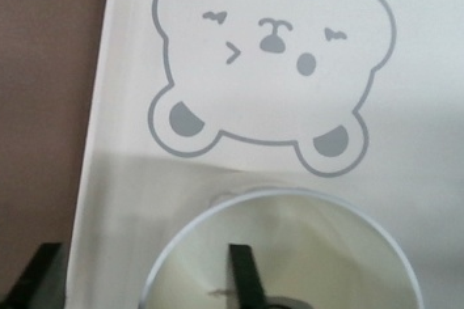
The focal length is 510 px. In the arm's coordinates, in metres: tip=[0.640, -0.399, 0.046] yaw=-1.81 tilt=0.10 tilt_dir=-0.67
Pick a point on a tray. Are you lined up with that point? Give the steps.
Tray: pixel (400, 73)
Going straight down, the gripper lands at: (143, 287)
Gap right in the picture ≈ 0.110 m
Gap up in the picture ≈ 0.070 m
Picture right, in the arm's axes = (cos(yaw), sin(yaw)) = (cos(-1.81), sin(-1.81)) = (-0.237, -0.972)
Picture up, in the arm's axes = (-sin(yaw), cos(yaw)) = (0.972, -0.237)
Move = gap right * picture right + gap up * picture up = 0.110 * (-0.237, -0.972) + 0.070 * (0.972, -0.237) = (0.042, -0.124) m
Goal = tip + move = (0.640, -0.399) + (0.042, -0.124) = (0.682, -0.523) m
Length of the move = sqrt(0.042^2 + (-0.124)^2) = 0.131 m
Lined up (within 0.02 m)? 0.131 >= 0.02, so no
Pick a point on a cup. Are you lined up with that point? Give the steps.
Cup: pixel (324, 257)
Going straight down, the gripper lands at: (143, 287)
Gap right in the picture ≈ 0.071 m
Gap up in the picture ≈ -0.004 m
Picture right, in the arm's axes = (cos(yaw), sin(yaw)) = (cos(-1.81), sin(-1.81)) = (-0.237, -0.972)
Picture up, in the arm's axes = (-sin(yaw), cos(yaw)) = (0.972, -0.237)
Move = gap right * picture right + gap up * picture up = 0.071 * (-0.237, -0.972) + (-0.004) * (0.972, -0.237) = (-0.021, -0.068) m
Goal = tip + move = (0.640, -0.399) + (-0.021, -0.068) = (0.619, -0.467) m
Length of the move = sqrt((-0.021)^2 + (-0.068)^2) = 0.071 m
Lined up (within 0.02 m)? 0.071 >= 0.02, so no
